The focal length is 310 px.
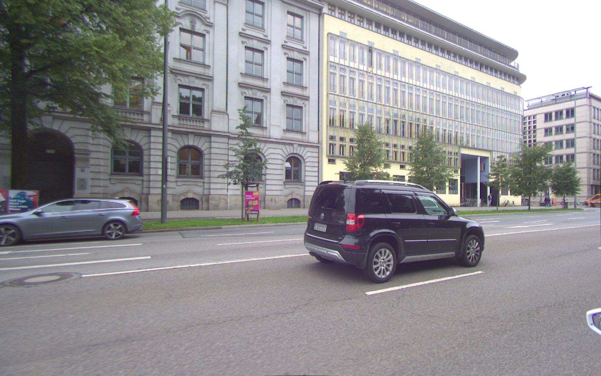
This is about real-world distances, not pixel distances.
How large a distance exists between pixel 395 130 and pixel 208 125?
20.8 meters

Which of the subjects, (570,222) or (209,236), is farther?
(570,222)

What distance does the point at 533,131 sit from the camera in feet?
230

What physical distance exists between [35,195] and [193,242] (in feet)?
26.9

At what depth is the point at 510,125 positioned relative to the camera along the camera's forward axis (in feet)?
158

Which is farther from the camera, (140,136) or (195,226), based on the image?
(140,136)

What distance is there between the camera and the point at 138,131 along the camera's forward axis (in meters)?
21.9

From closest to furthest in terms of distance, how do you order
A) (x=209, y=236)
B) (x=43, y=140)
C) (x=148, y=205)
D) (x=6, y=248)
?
(x=6, y=248)
(x=209, y=236)
(x=148, y=205)
(x=43, y=140)

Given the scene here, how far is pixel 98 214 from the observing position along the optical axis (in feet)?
33.3

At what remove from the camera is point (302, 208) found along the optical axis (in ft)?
15.2

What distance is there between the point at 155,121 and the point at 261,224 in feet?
42.3

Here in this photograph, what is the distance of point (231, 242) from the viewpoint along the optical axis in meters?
8.85

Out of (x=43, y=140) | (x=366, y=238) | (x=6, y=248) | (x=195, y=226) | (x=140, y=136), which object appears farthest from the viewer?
(x=43, y=140)

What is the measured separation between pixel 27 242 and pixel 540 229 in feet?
56.2

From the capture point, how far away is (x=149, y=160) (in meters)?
22.0

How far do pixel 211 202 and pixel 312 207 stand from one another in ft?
69.0

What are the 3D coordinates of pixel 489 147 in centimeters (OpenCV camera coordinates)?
(2682, -598, 4435)

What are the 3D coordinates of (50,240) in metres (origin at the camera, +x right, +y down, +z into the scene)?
(-7.73, 1.48, 9.43)

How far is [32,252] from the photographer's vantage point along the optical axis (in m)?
7.23

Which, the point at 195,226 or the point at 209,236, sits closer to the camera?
the point at 209,236

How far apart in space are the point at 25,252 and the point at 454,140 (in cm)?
4365

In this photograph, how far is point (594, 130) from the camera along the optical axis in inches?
2570

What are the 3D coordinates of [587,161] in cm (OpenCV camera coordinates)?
(5838, -572, 6317)
